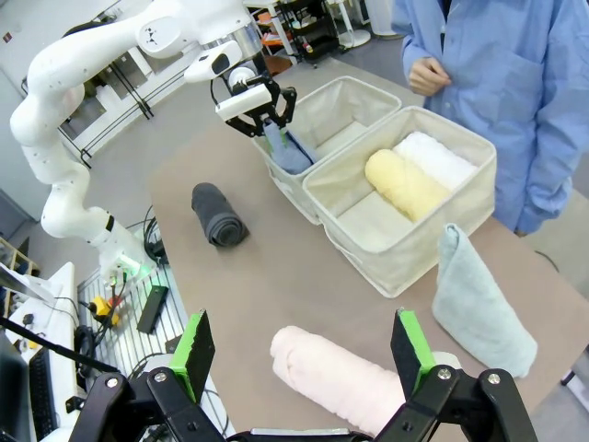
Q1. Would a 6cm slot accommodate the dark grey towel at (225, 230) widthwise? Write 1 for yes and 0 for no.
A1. 0

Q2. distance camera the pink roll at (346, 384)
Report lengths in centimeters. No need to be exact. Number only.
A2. 42

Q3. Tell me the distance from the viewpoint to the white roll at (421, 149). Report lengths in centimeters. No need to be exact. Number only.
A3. 59

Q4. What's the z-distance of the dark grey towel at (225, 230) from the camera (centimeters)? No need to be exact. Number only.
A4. 70

